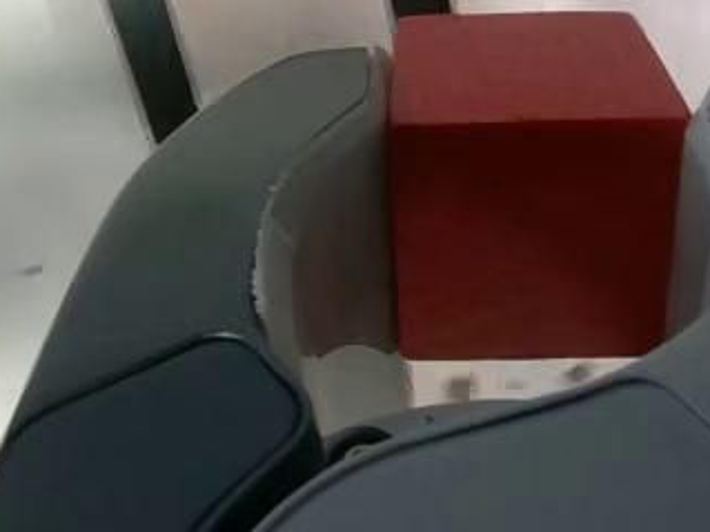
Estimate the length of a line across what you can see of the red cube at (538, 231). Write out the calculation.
Actual span: about 5.2 cm
Opposite edges: (538, 14), (538, 357)
Apparent span = 357 - 14 = 343 px
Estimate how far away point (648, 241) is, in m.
0.111
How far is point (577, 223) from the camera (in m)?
0.111
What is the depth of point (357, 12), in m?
0.248
